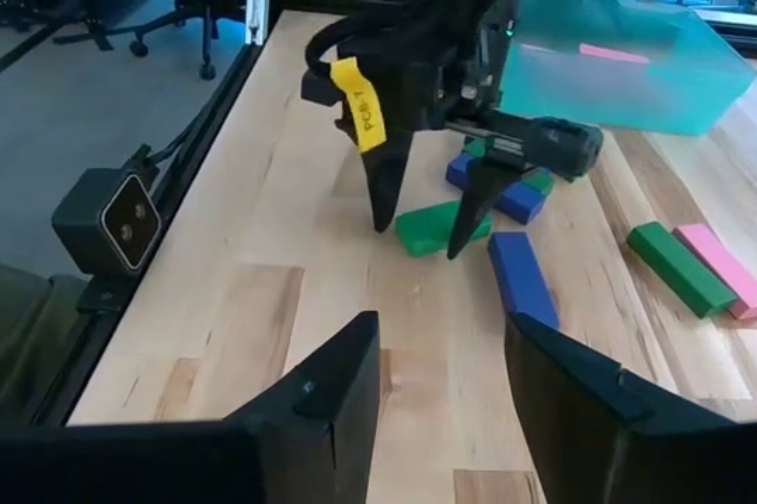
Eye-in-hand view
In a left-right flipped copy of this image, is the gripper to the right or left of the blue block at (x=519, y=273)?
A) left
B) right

B

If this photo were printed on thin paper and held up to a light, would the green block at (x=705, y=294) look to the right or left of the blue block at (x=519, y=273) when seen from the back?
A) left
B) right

A

